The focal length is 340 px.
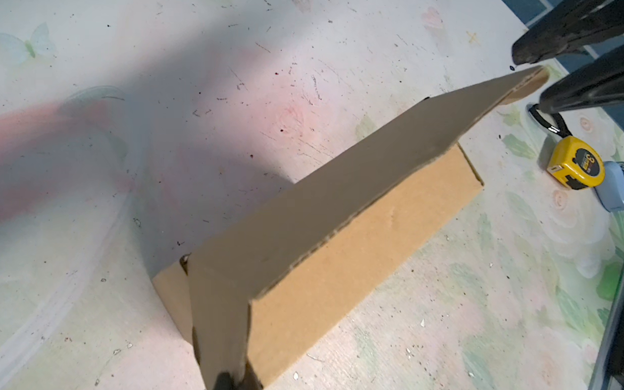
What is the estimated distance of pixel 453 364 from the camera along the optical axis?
0.360 m

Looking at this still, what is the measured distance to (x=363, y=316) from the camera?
1.068 ft

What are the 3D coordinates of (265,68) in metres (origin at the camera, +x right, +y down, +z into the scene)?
(-0.051, -0.122, 0.351)

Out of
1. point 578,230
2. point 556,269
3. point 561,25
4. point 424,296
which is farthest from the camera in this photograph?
point 578,230

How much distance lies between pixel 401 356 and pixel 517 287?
0.570ft

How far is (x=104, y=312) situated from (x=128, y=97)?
169 millimetres

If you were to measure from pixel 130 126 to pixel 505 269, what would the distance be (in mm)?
414

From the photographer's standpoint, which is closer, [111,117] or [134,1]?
[111,117]

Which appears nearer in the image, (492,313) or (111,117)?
(111,117)

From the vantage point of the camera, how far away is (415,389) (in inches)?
13.07

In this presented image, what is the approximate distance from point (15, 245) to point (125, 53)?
0.178m

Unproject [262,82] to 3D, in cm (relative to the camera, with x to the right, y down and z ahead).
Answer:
(-5.4, -10.6, 34.3)

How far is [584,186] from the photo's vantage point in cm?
50.9

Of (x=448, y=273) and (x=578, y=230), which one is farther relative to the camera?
(x=578, y=230)

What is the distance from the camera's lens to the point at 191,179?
27.9 centimetres

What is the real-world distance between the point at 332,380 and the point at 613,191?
45.8cm

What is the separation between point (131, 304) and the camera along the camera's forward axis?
23.1cm

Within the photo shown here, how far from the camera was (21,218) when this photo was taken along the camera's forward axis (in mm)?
208

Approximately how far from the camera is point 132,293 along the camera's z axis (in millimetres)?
233

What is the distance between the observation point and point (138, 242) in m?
0.245

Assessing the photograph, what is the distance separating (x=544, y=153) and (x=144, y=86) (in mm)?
508

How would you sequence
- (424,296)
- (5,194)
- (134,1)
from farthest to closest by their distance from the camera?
(424,296), (134,1), (5,194)

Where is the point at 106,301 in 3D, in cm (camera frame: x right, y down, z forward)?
(-15.0, 7.4, 22.3)
